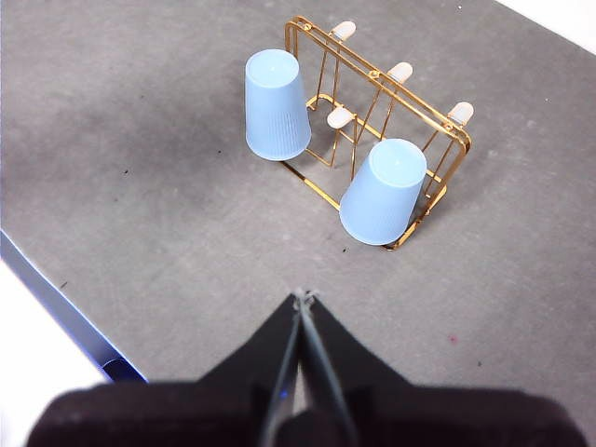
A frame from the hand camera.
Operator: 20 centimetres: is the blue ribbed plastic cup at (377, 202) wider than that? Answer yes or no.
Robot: No.
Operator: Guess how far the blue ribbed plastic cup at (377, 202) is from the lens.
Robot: Approximately 41.6 centimetres.
